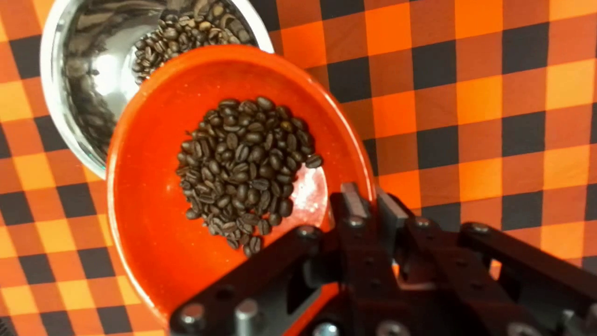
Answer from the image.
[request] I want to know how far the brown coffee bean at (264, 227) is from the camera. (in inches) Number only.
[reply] 8.5
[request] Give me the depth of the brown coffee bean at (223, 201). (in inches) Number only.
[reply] 8.5
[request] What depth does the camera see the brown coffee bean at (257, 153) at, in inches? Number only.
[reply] 8.2
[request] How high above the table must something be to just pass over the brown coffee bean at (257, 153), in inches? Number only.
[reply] 5.9
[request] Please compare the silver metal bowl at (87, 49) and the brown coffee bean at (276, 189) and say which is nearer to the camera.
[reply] brown coffee bean
